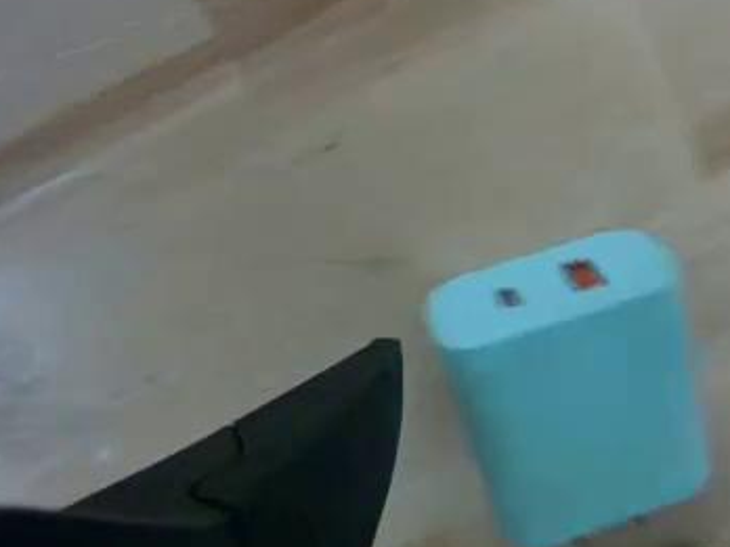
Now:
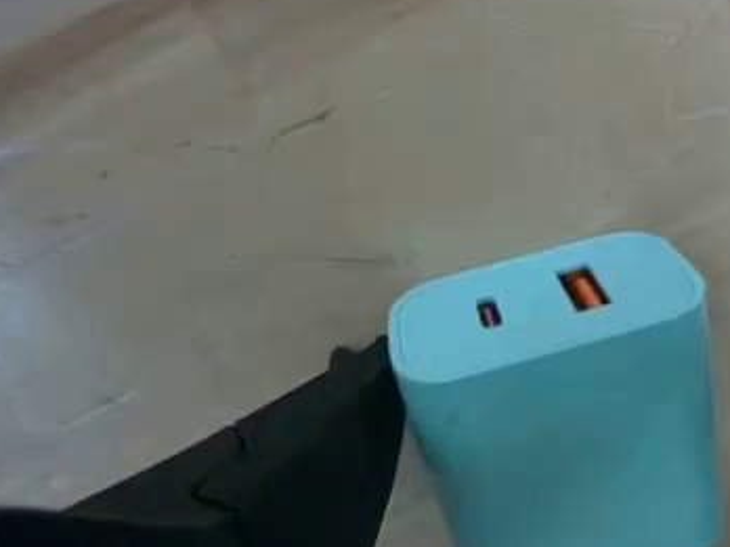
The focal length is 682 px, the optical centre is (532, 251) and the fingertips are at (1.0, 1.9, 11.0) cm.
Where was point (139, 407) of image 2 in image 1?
[176, 386]
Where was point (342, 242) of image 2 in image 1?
[354, 249]
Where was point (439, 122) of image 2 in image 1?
[430, 150]
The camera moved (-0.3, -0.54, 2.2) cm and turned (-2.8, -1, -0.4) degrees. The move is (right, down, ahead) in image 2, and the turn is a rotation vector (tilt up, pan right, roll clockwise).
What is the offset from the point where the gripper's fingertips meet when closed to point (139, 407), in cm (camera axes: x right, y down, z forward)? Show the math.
In image 1: (176, 386)
Lens distortion: small
With the camera's turn undone = (176, 386) rotated by (2.8, 1, 0.4) degrees = (193, 348)
Shift in y = 348 - 407 = -59 px
Pixels from centre = 348 - 251 = 97 px
Depth = (focal length × move down - pixels from centre × move ahead) / shift = (682 × (-0.54) - 97 × 2.2) / (-59) = (-368.28 - 213.4) / (-59) = -581.68 / (-59) = 9.9 cm
Right of the camera = (x - centre x) × depth / focal length = (139 - 532) × 9.9 / 682 = -5.7 cm
Down from the camera = (y - centre y) × depth / focal length = (407 - 251) × 9.9 / 682 = 2.3 cm
From the fingertips = (right, down, depth) - fingertips = (-5.7, 2.3, 9.9) - (1.0, 1.9, 11.0) = (-6.7, 0.4, -1.1) cm
Between the fingers? no
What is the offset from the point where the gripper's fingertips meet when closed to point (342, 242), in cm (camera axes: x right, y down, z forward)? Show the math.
In image 1: (354, 249)
Lens distortion: small
With the camera's turn undone = (354, 249) rotated by (2.8, 1, 0.4) degrees = (367, 215)
Shift in y = 215 - 242 = -27 px
Pixels from centre = 215 - 251 = -36 px
Depth = (focal length × move down - pixels from centre × move ahead) / shift = (682 × (-0.54) - (-36) × 2.2) / (-27) = (-368.28 - (-79.2)) / (-27) = -289.08 / (-27) = 10.7 cm
Right of the camera = (x - centre x) × depth / focal length = (342 - 532) × 10.7 / 682 = -3.0 cm
Down from the camera = (y - centre y) × depth / focal length = (242 - 251) × 10.7 / 682 = -0.1 cm
From the fingertips = (right, down, depth) - fingertips = (-3.0, -0.1, 10.7) - (1.0, 1.9, 11.0) = (-4.0, -2.0, -0.3) cm
Between the fingers? no
